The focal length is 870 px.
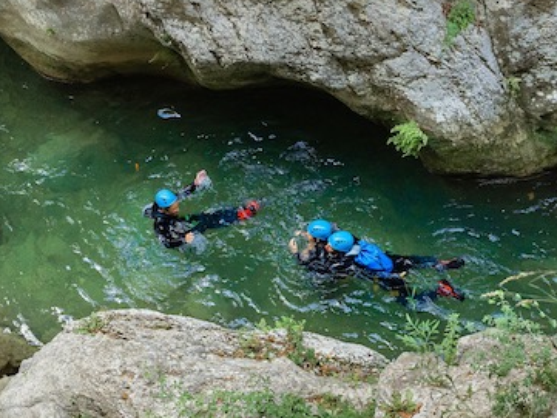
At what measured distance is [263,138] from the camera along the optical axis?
10824mm

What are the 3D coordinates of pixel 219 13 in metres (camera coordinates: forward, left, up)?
(9.23, 0.63, 2.10)

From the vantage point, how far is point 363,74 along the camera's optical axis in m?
9.48

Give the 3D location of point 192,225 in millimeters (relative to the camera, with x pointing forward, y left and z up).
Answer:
(9667, 971, -187)

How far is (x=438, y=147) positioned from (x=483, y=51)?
121cm

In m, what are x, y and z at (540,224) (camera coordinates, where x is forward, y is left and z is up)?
(10.07, -2.86, -0.16)

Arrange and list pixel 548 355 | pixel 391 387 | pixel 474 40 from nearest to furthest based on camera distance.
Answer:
pixel 548 355, pixel 391 387, pixel 474 40

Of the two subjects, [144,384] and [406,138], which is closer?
[144,384]

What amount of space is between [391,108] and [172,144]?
2.82 metres

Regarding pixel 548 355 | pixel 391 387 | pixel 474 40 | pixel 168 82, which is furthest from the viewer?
pixel 168 82

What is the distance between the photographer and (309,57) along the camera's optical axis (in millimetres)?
9491

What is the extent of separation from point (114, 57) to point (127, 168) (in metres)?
1.43

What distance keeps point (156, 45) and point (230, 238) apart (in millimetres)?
2575

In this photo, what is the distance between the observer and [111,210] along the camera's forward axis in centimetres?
1027

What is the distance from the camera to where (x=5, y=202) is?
10342 mm

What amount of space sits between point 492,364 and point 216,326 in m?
3.16

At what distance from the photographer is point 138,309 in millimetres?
8930

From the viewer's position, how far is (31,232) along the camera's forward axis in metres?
10.1

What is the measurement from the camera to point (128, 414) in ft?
22.7

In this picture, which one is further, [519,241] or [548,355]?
[519,241]

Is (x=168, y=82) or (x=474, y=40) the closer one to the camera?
(x=474, y=40)

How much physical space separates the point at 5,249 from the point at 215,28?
356 cm

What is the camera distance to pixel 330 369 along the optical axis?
775cm
